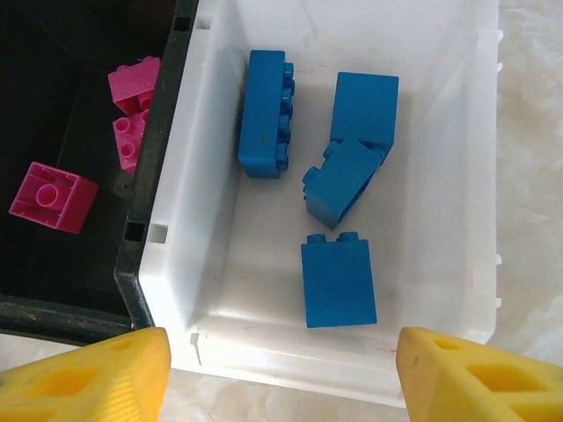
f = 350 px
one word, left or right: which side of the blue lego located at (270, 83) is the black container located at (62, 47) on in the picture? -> left
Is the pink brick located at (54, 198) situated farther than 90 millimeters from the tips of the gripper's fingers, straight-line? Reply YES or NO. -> YES
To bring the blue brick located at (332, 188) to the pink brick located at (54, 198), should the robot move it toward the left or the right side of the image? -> left
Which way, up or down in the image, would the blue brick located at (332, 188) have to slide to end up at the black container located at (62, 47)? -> up
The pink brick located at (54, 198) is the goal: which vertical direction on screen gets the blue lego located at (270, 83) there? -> down
